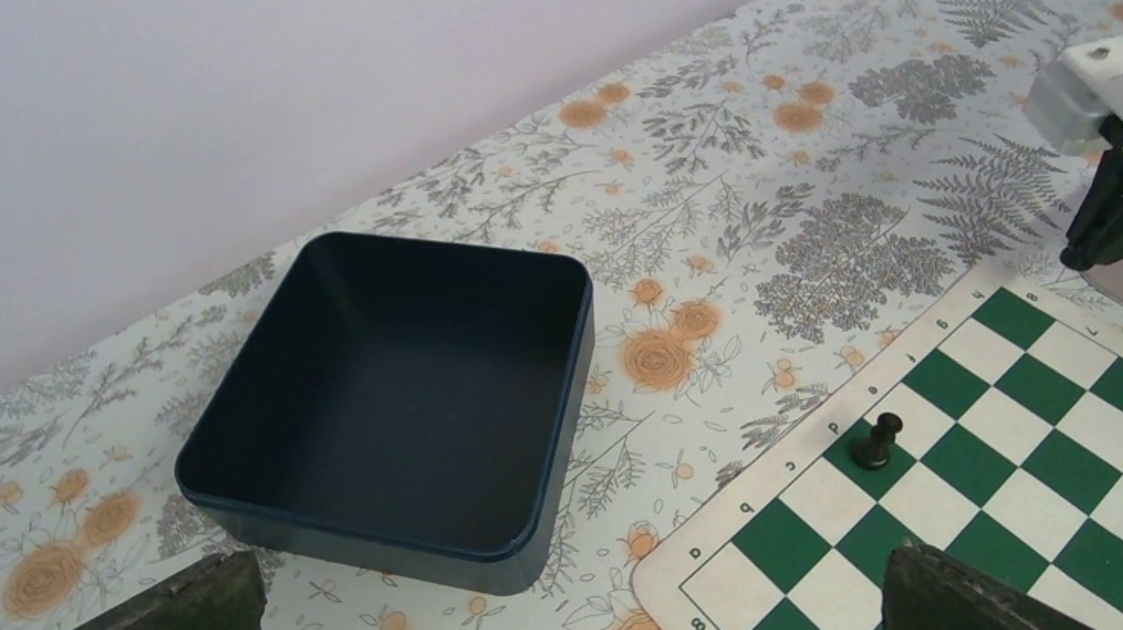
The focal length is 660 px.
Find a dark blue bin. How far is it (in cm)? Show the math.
Location: (375, 453)
Edge pixels: (351, 563), (418, 241)
Size in the image = √((418 - 351)² + (563 - 241)²) = 329 px
Physical size ≈ 19.2 cm
Distance = focal length × physical size / size in the image = 660 × 19.2 / 329 = 38.5 cm
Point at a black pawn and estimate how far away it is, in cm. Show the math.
Location: (871, 448)
Edge pixels: (858, 464), (900, 422)
Size in the image = √((900 - 858)² + (464 - 422)²) = 59 px
Physical size ≈ 3.2 cm
Distance = focal length × physical size / size in the image = 660 × 3.2 / 59 = 35.8 cm
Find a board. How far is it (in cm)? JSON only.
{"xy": [1038, 479], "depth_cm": 35.0}
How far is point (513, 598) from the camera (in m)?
0.333
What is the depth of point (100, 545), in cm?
36.4
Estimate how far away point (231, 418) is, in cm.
35.2
